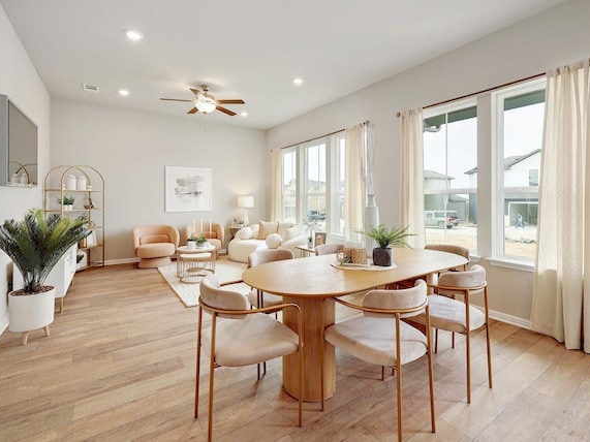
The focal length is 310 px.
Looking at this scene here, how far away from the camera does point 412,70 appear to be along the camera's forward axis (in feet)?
12.9

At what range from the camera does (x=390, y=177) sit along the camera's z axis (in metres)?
4.30

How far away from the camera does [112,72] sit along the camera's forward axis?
4.36m

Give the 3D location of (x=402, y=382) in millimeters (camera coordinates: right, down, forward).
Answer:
(734, 1100, 2074)

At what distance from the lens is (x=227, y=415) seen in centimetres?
179

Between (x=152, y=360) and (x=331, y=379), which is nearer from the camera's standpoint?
(x=331, y=379)

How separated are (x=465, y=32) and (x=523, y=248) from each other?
2309 millimetres

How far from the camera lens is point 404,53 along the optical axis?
11.8 ft

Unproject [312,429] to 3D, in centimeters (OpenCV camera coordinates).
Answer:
(10, 112, 166)

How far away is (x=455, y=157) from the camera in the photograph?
12.0 ft

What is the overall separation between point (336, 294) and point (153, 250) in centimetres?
483

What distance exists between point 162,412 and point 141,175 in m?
5.43

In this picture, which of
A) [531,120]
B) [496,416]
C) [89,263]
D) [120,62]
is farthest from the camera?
[89,263]

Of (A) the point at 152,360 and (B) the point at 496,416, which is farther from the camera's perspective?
(A) the point at 152,360

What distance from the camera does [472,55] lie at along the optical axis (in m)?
3.31

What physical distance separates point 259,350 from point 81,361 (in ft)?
5.75

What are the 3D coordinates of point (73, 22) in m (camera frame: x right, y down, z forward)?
(-2.19, -1.98, 3.16)

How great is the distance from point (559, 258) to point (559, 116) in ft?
4.07

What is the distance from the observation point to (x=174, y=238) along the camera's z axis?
20.2 ft

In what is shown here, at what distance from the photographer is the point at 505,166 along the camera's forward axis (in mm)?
3175

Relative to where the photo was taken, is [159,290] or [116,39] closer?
[116,39]

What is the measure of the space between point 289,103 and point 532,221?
4.16 metres

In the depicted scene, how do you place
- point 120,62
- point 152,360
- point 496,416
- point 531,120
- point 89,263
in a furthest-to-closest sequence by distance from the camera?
point 89,263
point 120,62
point 531,120
point 152,360
point 496,416
